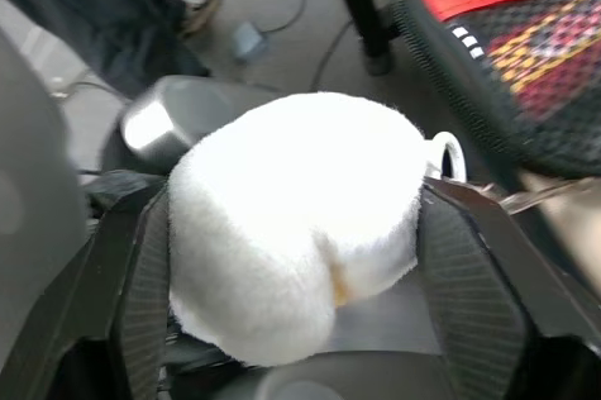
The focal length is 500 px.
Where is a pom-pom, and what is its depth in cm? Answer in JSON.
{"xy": [287, 218], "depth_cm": 8.9}
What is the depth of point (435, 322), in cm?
8.5
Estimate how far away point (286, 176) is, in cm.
9.2
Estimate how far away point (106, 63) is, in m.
0.885
